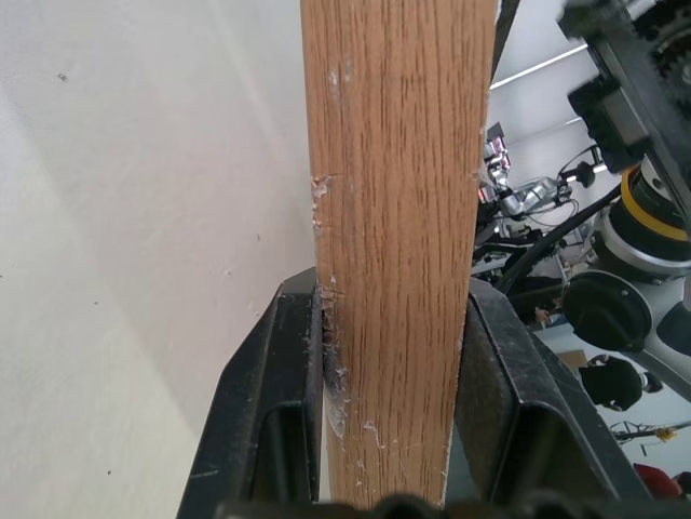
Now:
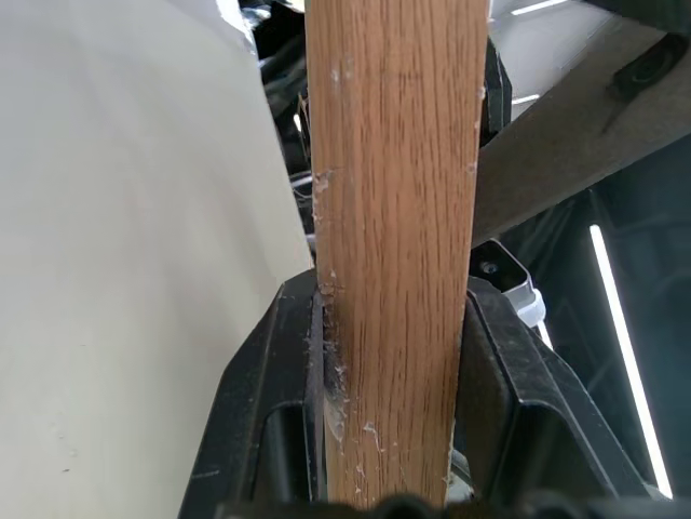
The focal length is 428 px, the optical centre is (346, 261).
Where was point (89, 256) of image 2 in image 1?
[260, 172]
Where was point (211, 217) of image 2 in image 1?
hidden
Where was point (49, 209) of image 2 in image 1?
[226, 126]
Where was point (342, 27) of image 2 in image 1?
moved
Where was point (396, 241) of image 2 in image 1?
moved
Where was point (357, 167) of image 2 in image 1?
moved
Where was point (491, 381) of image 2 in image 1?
on the gripper
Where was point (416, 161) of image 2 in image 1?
moved
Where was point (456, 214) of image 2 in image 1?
moved
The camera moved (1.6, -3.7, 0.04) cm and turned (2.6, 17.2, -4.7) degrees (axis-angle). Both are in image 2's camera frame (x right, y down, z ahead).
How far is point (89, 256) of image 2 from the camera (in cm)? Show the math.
Match in image 1: (260, 172)
Lens distortion: small
Without the rotation = (260, 172) rotated by (-2.6, -17.2, 4.7) degrees = (123, 170)
Parallax in y = 170 - 256 = -86 px
Pixels from centre = 170 - 261 = -91 px
Depth = (focal length × move down - pixels from centre × move ahead) / parallax = (428 × (-3.7) - (-91) × 0.04) / (-86) = (-1583.6 - (-3.64)) / (-86) = -1579.96 / (-86) = 18.4 cm
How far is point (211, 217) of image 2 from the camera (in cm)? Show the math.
Match in image 1: hidden, so can't triangulate
Estimated depth ≈ 30.8 cm
